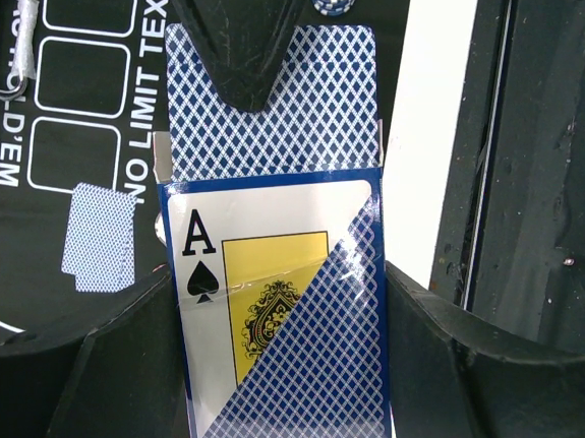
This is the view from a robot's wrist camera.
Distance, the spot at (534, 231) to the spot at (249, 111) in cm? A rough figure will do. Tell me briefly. Straight line: 33cm.
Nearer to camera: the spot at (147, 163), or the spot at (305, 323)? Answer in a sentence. The spot at (305, 323) is nearer.
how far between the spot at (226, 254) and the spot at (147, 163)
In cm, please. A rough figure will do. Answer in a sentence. I'd say 30cm.
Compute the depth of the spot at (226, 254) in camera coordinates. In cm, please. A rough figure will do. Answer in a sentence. It's about 12cm away.
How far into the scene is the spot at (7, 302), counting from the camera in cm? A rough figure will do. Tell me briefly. About 41cm from the camera.
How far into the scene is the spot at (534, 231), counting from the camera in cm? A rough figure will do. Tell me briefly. Somewhere near 35cm.
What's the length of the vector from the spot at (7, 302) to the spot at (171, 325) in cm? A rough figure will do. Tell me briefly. ~40cm
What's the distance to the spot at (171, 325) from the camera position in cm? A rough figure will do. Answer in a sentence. That's 11cm.
